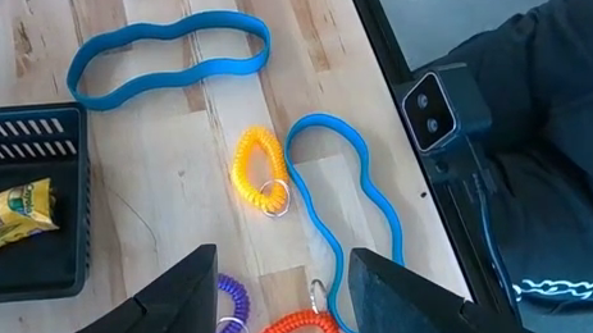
To set a sponge in the same half of the image as the yellow packet at (10, 215), should the robot put it in the right or left half? Answer: Left
Looking through the wrist camera, on which side of the gripper would you find the yellow packet at (10, 215): right or left? Answer: Left
